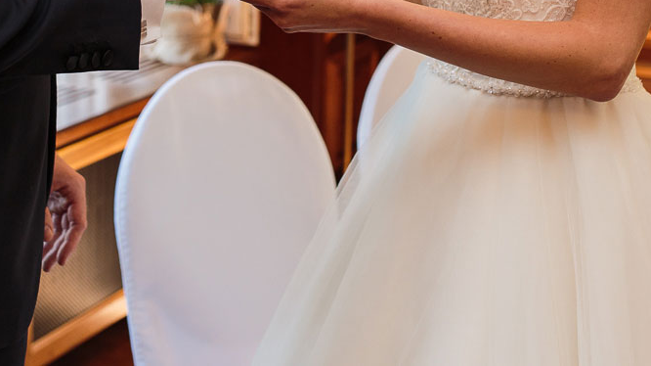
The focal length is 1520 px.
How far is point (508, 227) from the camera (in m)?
1.508
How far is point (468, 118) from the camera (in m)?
1.610
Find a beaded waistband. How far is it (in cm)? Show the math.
Position in the image: (507, 85)
Endpoints: (427, 68), (642, 89)
Apparent span = sqrt((642 - 427)^2 + (89 - 68)^2) = 216 px
Physical span: about 23.2 cm
Depth = focal length * physical span / apparent span = 1520 * 23.2 / 216 = 163.3 cm
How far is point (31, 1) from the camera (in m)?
1.257
